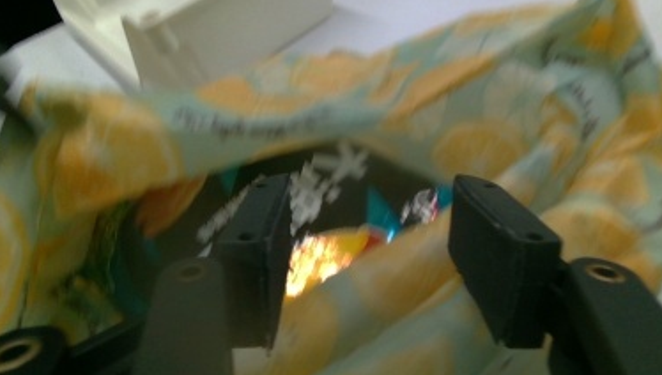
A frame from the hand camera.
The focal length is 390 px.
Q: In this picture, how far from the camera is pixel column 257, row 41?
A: Around 32.7 centimeters.
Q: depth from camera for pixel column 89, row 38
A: About 39.5 centimeters from the camera.
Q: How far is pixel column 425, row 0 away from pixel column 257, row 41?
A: Just about 16.5 centimeters.
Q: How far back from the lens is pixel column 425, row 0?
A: Approximately 36.0 centimeters.
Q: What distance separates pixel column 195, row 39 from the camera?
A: That's 28.7 centimeters.
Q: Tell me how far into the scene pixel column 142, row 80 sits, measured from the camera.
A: It's about 29.9 centimeters away.
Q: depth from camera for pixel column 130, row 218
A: Roughly 19.3 centimeters from the viewpoint.
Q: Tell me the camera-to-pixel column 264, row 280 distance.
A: Around 7.4 centimeters.
